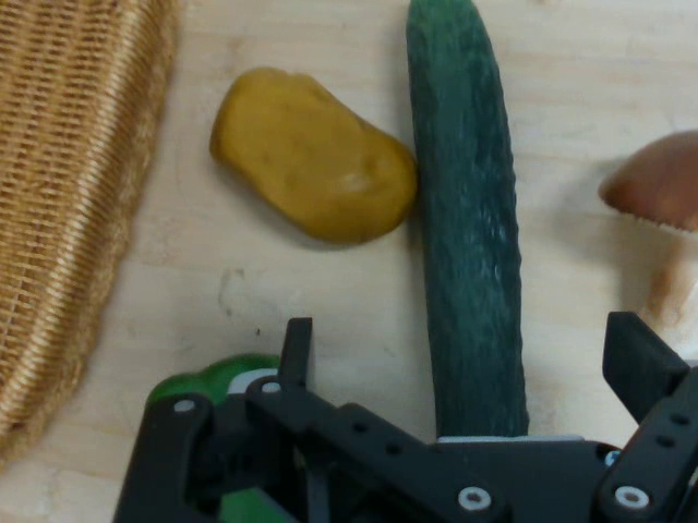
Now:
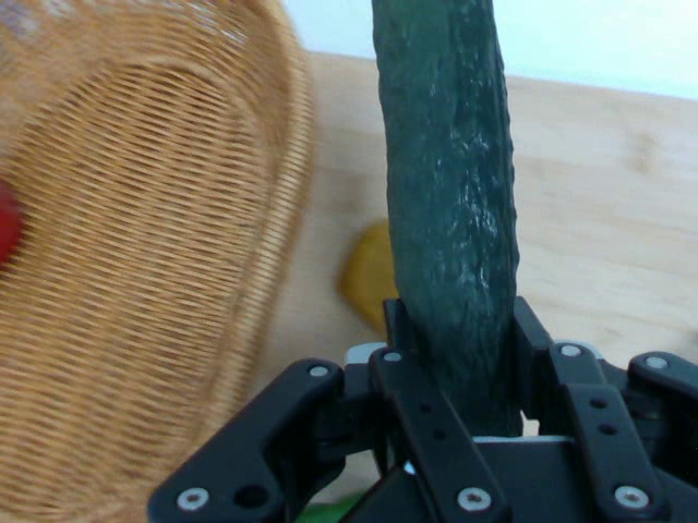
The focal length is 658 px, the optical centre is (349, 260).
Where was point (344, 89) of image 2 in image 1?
out of view
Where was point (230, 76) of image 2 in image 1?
out of view
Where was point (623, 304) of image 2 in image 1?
[523, 143]
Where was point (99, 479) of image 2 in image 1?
out of view
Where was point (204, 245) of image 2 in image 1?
[66, 127]
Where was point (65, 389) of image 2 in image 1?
out of view
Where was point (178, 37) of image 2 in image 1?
out of view
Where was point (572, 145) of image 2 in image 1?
out of view
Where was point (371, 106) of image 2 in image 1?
out of view
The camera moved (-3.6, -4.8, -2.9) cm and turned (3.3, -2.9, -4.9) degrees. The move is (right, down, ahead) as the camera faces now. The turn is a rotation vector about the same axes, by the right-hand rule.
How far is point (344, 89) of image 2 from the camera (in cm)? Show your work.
Same point in image 1: out of view, so can't triangulate
Depth by eye: about 37.4 cm
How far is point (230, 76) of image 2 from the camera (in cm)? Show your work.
Same point in image 1: out of view, so can't triangulate
Depth by eye: about 38.1 cm
